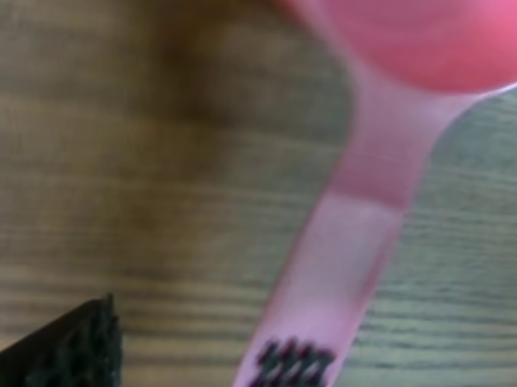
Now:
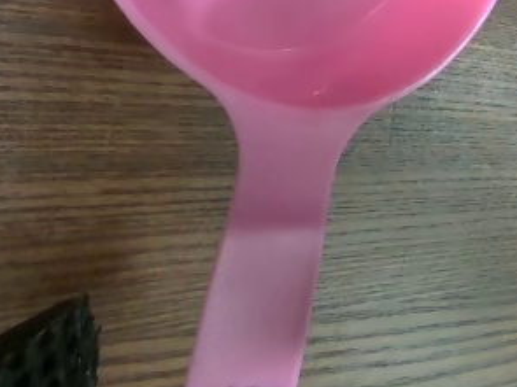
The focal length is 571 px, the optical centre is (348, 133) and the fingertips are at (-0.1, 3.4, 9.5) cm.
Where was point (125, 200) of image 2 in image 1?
[213, 148]
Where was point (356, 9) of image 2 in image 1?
[459, 3]
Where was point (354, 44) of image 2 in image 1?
[459, 34]
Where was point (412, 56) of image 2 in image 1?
[514, 56]
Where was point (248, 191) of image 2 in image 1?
[356, 156]
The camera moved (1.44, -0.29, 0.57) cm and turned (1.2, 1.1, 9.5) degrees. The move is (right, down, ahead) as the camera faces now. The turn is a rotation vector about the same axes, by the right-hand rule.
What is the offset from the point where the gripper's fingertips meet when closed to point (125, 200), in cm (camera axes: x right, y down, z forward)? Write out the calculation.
In image 1: (213, 148)
Lens distortion: small
Without the rotation = (213, 148) rotated by (-1.2, -1.1, -9.5) degrees = (207, 183)
Shift in x = 207 - 125 = 82 px
Pixels from centre = 207 - 348 = -141 px
Depth = (focal length * move right - pixels from centre * move ahead) / shift = (571 * 1.44 - (-141) * 0.57) / 82 = (822.24 - (-80.37)) / 82 = 902.61 / 82 = 11.0 cm
Right of the camera = (x - centre x) * depth / focal length = (125 - 348) * 11.0 / 571 = -4.3 cm
Down from the camera = (y - centre y) * depth / focal length = (200 - 133) * 11.0 / 571 = 1.3 cm
From the fingertips = (right, down, depth) - fingertips = (-4.3, 1.3, 11.0) - (-0.1, 3.4, 9.5) = (-4.2, -2.1, 1.5) cm
Between the fingers? no
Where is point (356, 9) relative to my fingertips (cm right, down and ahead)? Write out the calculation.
In image 1: (459, 3)
Lens distortion: small
Without the rotation = (459, 3) rotated by (-1.2, -1.1, -9.5) degrees = (425, 0)
Shift in x = 425 - 356 = 69 px
Pixels from centre = 425 - 348 = 77 px
Depth = (focal length * move right - pixels from centre * move ahead) / shift = (571 * 1.44 - 77 * 0.57) / 69 = (822.24 - 43.89) / 69 = 778.35 / 69 = 11.3 cm
Right of the camera = (x - centre x) * depth / focal length = (356 - 348) * 11.3 / 571 = 0.2 cm
Down from the camera = (y - centre y) * depth / focal length = (9 - 133) * 11.3 / 571 = -2.5 cm
From the fingertips = (right, down, depth) - fingertips = (0.2, -2.5, 11.3) - (-0.1, 3.4, 9.5) = (0.3, -5.9, 1.8) cm
Between the fingers? no
